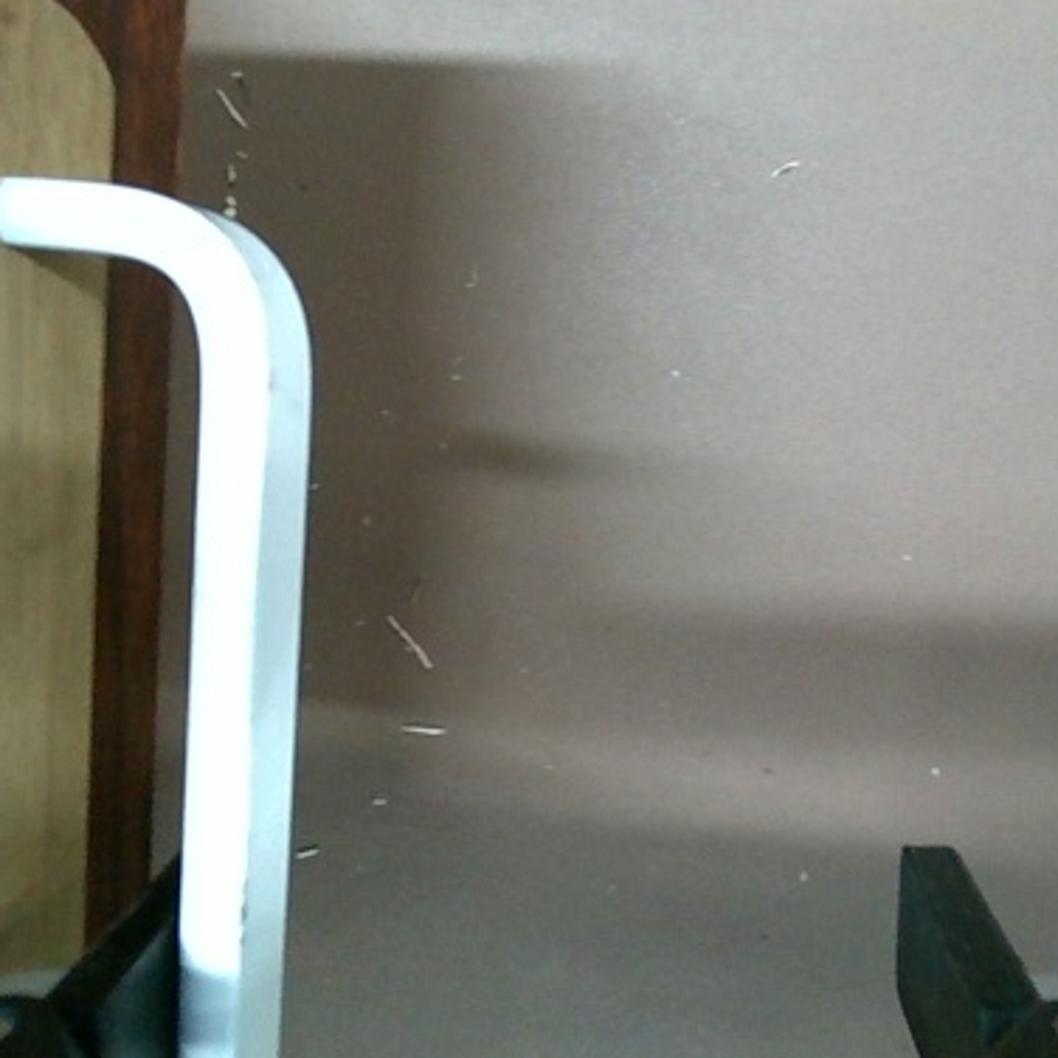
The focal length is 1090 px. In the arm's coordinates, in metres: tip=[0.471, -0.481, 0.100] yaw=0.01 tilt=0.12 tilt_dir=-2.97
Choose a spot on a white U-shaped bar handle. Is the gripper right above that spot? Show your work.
White U-shaped bar handle: pixel (237, 291)
Going straight down, the gripper lands at: (661, 659)
Gap right in the picture ≈ -0.025 m
Gap up in the picture ≈ 0.085 m
Picture right, in the arm's axes = (cos(yaw), sin(yaw)) = (cos(0.01), sin(0.01)) = (1.000, 0.010)
Picture up, in the arm's axes = (-sin(yaw), cos(yaw)) = (-0.010, 1.000)
Move = gap right × picture right + gap up × picture up = -0.025 × (1.000, 0.010) + 0.085 × (-0.010, 1.000) = (-0.026, 0.085) m
New position = tip + move = (0.471, -0.481) + (-0.026, 0.085) = (0.445, -0.396) m
Length of the move = √((-0.026)² + 0.085²) = 0.089 m
Lined up (within 0.02 m)? 0.089 ≥ 0.02, so no
